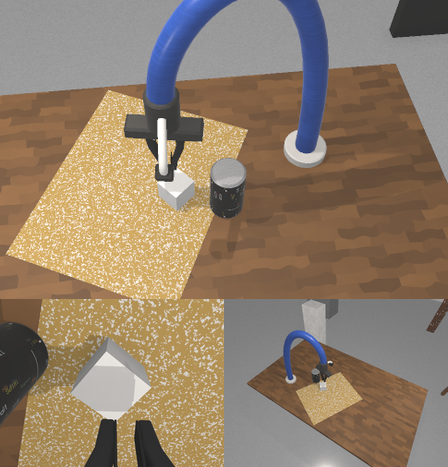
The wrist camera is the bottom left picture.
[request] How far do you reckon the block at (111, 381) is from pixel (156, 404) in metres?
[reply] 0.093
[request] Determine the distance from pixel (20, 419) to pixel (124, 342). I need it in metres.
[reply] 0.166
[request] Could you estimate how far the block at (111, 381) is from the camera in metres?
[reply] 0.173
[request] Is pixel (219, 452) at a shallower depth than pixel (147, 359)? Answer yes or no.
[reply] no
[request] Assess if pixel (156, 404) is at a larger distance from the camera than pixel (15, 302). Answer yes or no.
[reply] yes
